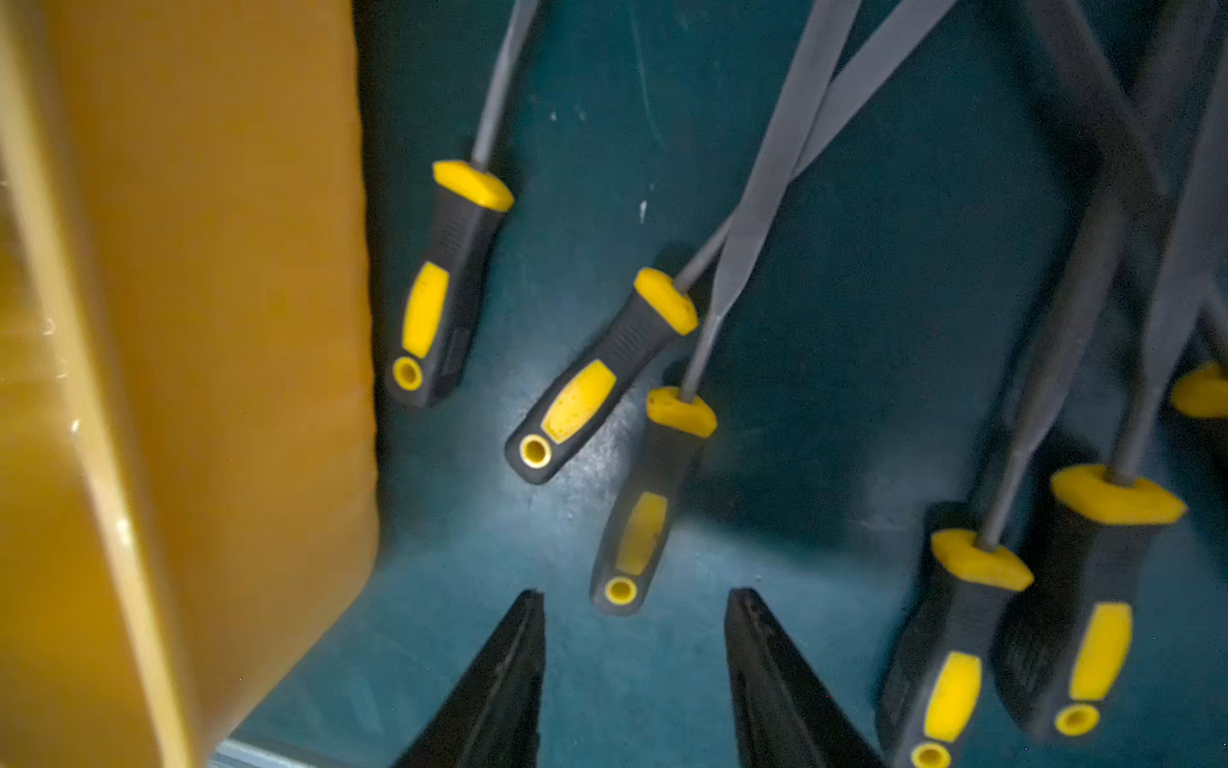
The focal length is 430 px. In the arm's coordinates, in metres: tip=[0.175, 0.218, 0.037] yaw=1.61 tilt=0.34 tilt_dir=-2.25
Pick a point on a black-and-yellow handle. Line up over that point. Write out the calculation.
Black-and-yellow handle: at (659, 318)
Where the gripper would land: (631, 580)
Offset right in the image ≈ 0.004 m
Offset up in the image ≈ 0.061 m
Image right, in the arm's axes = (cos(yaw), sin(yaw)) = (cos(1.61), sin(1.61)) = (-0.039, 0.999)
Image up, in the arm's axes = (-sin(yaw), cos(yaw)) = (-0.999, -0.039)
Move = offset right * image right + offset up * image up = 0.004 * (-0.039, 0.999) + 0.061 * (-0.999, -0.039) = (-0.061, 0.002) m
Target = tip + move = (0.175, 0.218) + (-0.061, 0.002) = (0.114, 0.220) m
Length of the move = sqrt((-0.061)^2 + 0.002^2) = 0.061 m
Lined up to begin with (within 0.02 m)? 0.061 >= 0.02, so no
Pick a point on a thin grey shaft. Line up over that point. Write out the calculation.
Thin grey shaft: at (509, 54)
Where the gripper would land: (631, 580)
Offset right in the image ≈ -0.033 m
Offset up in the image ≈ 0.115 m
Image right, in the arm's axes = (cos(yaw), sin(yaw)) = (cos(1.61), sin(1.61)) = (-0.039, 0.999)
Image up, in the arm's axes = (-sin(yaw), cos(yaw)) = (-0.999, -0.039)
Move = offset right * image right + offset up * image up = -0.033 * (-0.039, 0.999) + 0.115 * (-0.999, -0.039) = (-0.114, -0.037) m
Target = tip + move = (0.175, 0.218) + (-0.114, -0.037) = (0.061, 0.181) m
Length of the move = sqrt((-0.114)^2 + (-0.037)^2) = 0.120 m
Lined up to begin with (within 0.02 m)? 0.120 >= 0.02, so no
